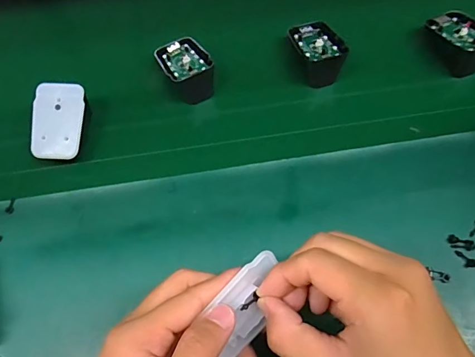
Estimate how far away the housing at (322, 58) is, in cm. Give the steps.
Edge pixels: (308, 22), (330, 85)
Real span ≈ 6.7 cm
Span in pixels = √((330 - 308)² + (85 - 22)²) = 67 px
Focal length ≈ 400 px
Depth = focal length · real span / span in pixels = 400 · 6.7 / 67 = 40.0 cm
